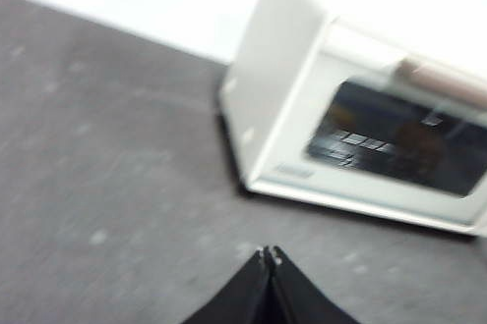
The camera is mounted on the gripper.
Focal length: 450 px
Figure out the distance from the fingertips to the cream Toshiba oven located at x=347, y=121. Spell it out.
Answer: Thirty-one centimetres.
